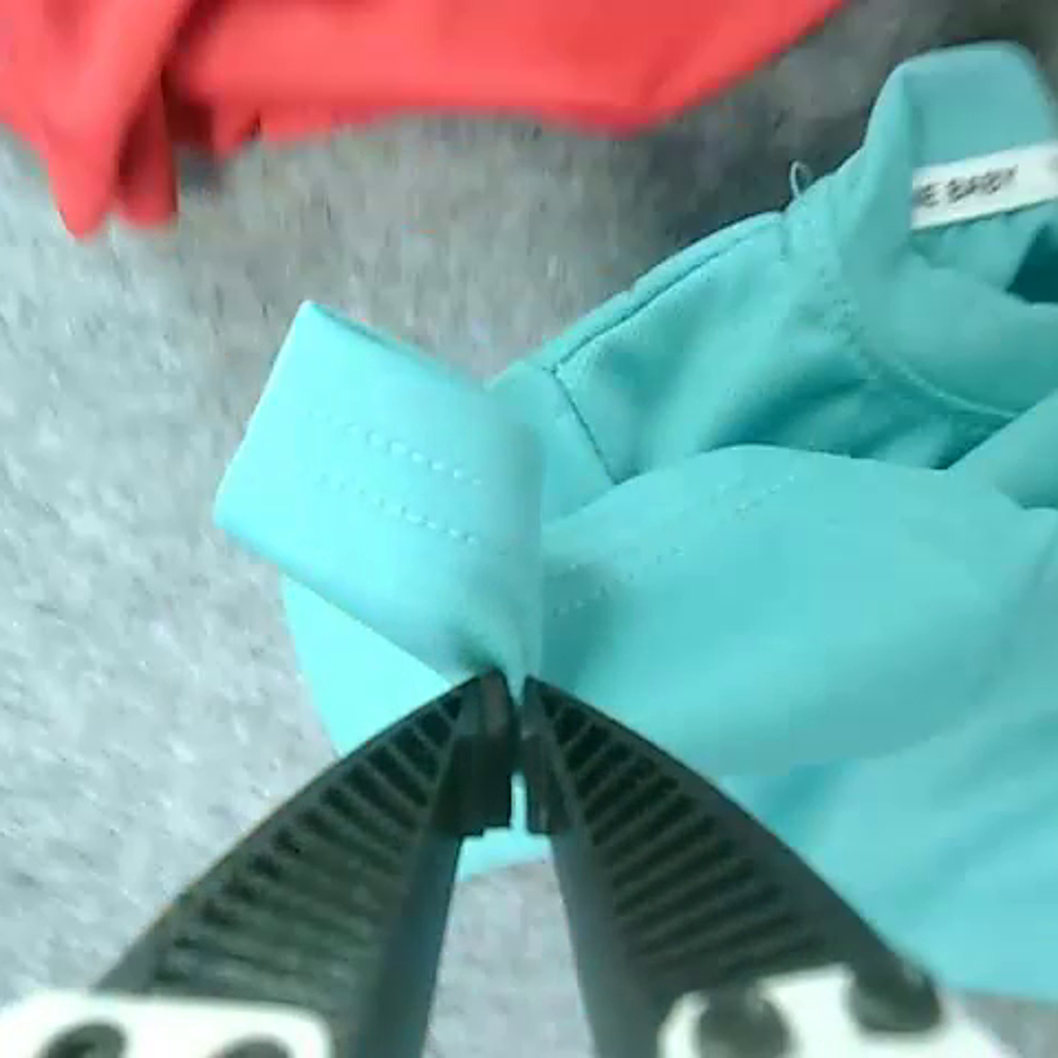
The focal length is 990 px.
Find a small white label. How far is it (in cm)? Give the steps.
Pixel: (999, 186)
Edges: (994, 152), (1006, 210)
Size in the image = sqrt((1006 - 994)^2 + (210 - 152)^2) = 59 px
True size: about 1.1 cm
Depth = focal length * true size / size in the image = 990 * 1.1 / 59 = 18.5 cm
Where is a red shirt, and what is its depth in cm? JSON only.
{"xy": [422, 58], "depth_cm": 19.0}
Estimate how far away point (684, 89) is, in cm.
19.1
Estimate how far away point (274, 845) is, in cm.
9.6
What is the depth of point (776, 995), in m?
0.08
